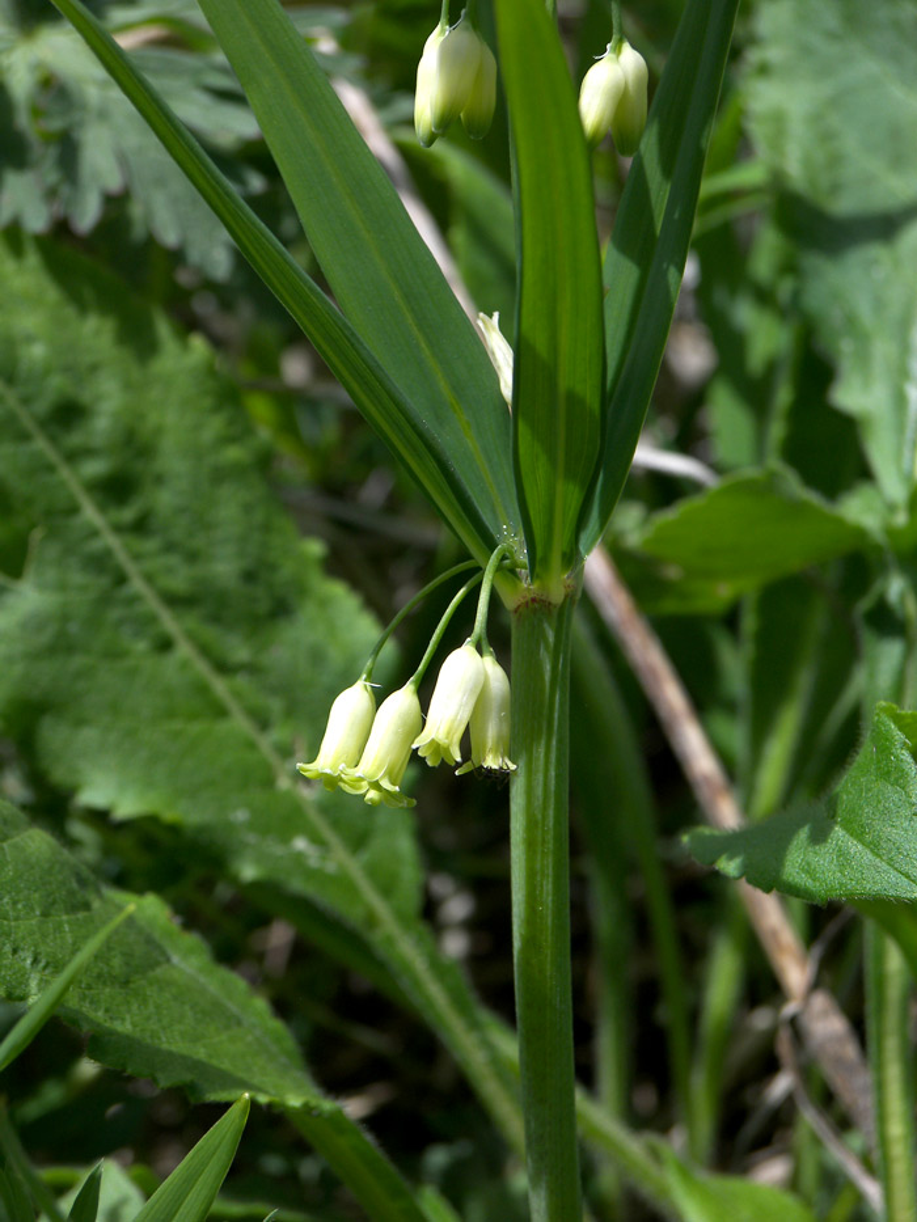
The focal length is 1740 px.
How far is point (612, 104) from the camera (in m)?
0.197
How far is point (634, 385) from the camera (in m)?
0.191
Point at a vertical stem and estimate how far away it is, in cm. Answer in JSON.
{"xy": [542, 907], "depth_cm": 19.0}
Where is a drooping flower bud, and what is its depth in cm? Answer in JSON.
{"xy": [451, 706], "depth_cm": 18.6}
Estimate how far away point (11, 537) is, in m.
0.275
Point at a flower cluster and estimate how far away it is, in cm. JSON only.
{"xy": [404, 730], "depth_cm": 18.9}
